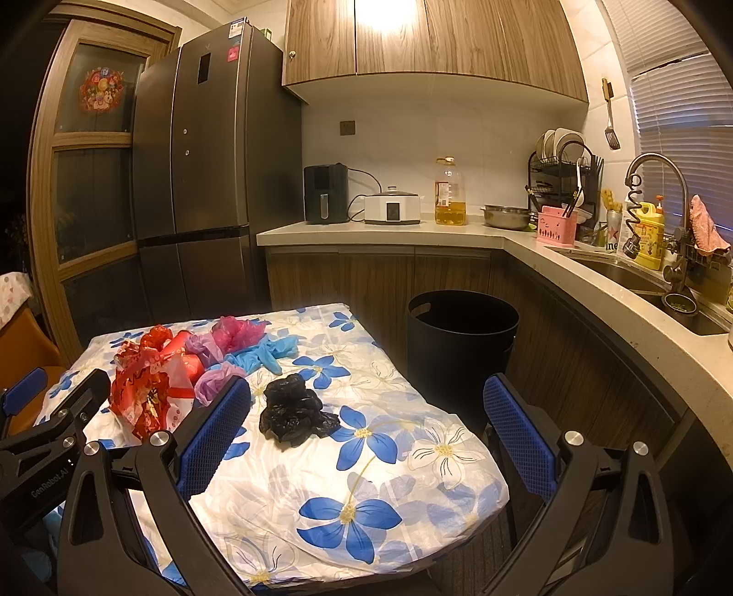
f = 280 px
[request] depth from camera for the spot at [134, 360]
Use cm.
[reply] around 32.2 cm
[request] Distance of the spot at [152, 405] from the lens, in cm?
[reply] around 26.3 cm
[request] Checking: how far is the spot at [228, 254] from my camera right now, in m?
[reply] around 1.013 m
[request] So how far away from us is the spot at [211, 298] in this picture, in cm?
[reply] around 109.5 cm
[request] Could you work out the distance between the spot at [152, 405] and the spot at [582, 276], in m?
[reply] around 0.737 m
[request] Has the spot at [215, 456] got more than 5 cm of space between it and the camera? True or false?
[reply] true
